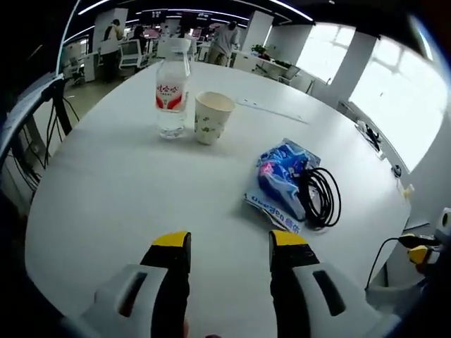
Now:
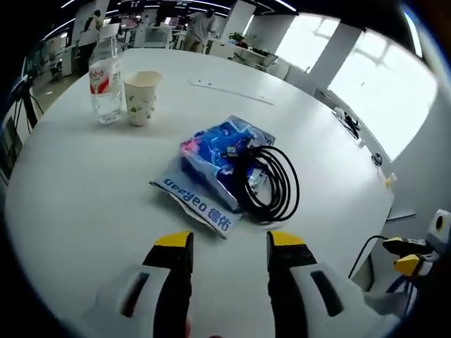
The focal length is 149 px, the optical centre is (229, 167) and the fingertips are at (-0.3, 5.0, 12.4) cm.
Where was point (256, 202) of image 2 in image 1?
[314, 213]
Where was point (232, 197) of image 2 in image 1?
[302, 209]
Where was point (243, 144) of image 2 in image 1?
[301, 165]
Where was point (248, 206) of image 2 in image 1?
[309, 216]
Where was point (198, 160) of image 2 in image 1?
[277, 180]
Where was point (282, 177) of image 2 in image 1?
[327, 192]
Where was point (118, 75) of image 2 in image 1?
[188, 93]
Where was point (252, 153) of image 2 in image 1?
[310, 173]
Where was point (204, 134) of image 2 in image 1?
[269, 155]
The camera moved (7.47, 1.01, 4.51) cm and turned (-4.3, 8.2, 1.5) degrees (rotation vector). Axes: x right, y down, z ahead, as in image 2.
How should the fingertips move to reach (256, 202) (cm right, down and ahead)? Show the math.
In image 1: (314, 213)
Lens distortion: too large to triangulate
Depth by eye ≈ 18.9 cm
Right of the camera ≈ 3.4 cm
Down from the camera ≈ 4.6 cm
Offset = (right, down, depth) − fingertips = (3.4, 4.6, 18.9) − (-0.3, 5.0, 12.4) = (3.7, -0.4, 6.5) cm
If I closed now, would that point be between the fingertips? no
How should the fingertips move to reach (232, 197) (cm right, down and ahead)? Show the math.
In image 1: (302, 209)
Lens distortion: too large to triangulate
Depth by eye ≈ 16.3 cm
Right of the camera = (x − centre x) × depth ÷ focal length = (232 − 229) × 16.3 ÷ 149 = 0.3 cm
Down from the camera = (y − centre y) × depth ÷ focal length = (197 − 167) × 16.3 ÷ 149 = 3.3 cm
Offset = (right, down, depth) − fingertips = (0.3, 3.3, 16.3) − (-0.3, 5.0, 12.4) = (0.6, -1.7, 3.9) cm
If I closed now, would that point be between the fingertips? no
